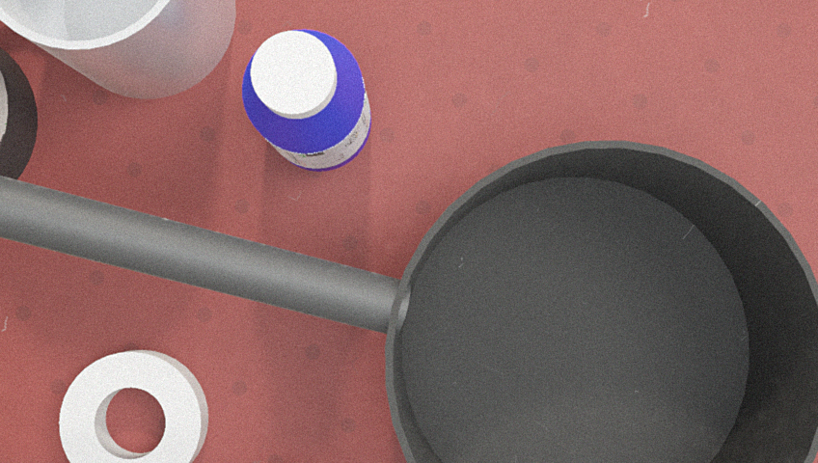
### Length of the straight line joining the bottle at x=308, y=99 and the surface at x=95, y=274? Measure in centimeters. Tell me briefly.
Estimated: 17.4cm.

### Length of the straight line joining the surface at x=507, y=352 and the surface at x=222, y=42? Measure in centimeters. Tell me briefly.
Estimated: 19.2cm.

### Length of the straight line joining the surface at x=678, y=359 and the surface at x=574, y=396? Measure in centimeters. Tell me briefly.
Estimated: 5.1cm.

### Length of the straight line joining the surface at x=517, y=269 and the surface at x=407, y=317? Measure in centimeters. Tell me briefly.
Estimated: 5.5cm.

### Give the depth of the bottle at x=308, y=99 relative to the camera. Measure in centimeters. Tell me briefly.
Around 41.4cm.

